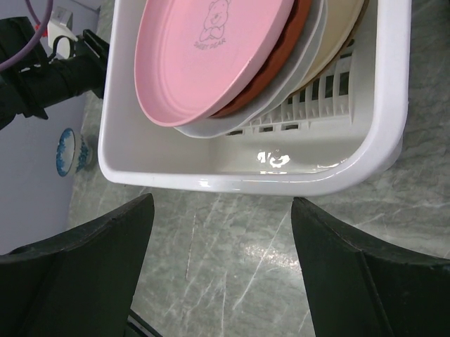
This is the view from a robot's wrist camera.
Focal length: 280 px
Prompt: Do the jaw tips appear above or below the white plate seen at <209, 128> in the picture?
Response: Below.

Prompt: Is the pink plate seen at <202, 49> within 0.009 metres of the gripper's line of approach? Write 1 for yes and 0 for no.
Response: 0

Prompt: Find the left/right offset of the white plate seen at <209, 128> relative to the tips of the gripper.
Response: Left 1.3 centimetres.

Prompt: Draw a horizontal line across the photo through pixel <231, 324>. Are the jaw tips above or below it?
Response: Above.

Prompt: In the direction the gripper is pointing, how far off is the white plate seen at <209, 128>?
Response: 9.8 centimetres.

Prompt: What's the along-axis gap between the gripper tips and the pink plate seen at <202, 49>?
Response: 15.4 centimetres.

